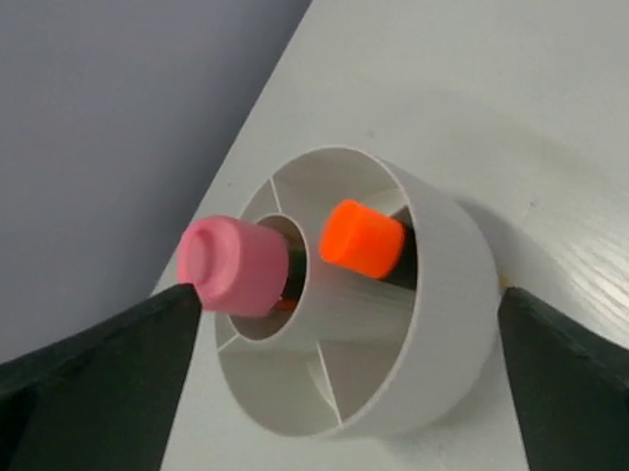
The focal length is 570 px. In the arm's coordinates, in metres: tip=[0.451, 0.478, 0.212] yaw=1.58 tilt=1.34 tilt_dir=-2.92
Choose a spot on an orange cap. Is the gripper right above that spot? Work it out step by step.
Orange cap: at (360, 242)
Going straight down, the gripper lands at: (598, 374)
Offset right in the image ≈ -0.052 m
Offset up in the image ≈ 0.046 m
Image right, in the arm's axes = (cos(yaw), sin(yaw)) = (cos(1.58), sin(1.58)) = (-0.009, 1.000)
Image up, in the arm's axes = (-sin(yaw), cos(yaw)) = (-1.000, -0.009)
Move = offset right * image right + offset up * image up = -0.052 * (-0.009, 1.000) + 0.046 * (-1.000, -0.009) = (-0.046, -0.052) m
New position = tip + move = (0.451, 0.478) + (-0.046, -0.052) = (0.405, 0.426) m
Length of the move = sqrt((-0.046)^2 + (-0.052)^2) = 0.069 m
Lined up (within 0.02 m)? 0.069 >= 0.02, so no
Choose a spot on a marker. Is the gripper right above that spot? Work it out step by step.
Marker: at (241, 266)
Going straight down, the gripper lands at: (598, 374)
Offset right in the image ≈ -0.089 m
Offset up in the image ≈ 0.035 m
Image right, in the arm's axes = (cos(yaw), sin(yaw)) = (cos(1.58), sin(1.58)) = (-0.009, 1.000)
Image up, in the arm's axes = (-sin(yaw), cos(yaw)) = (-1.000, -0.009)
Move = offset right * image right + offset up * image up = -0.089 * (-0.009, 1.000) + 0.035 * (-1.000, -0.009) = (-0.034, -0.089) m
New position = tip + move = (0.451, 0.478) + (-0.034, -0.089) = (0.417, 0.389) m
Length of the move = sqrt((-0.034)^2 + (-0.089)^2) = 0.095 m
Lined up (within 0.02 m)? 0.095 >= 0.02, so no
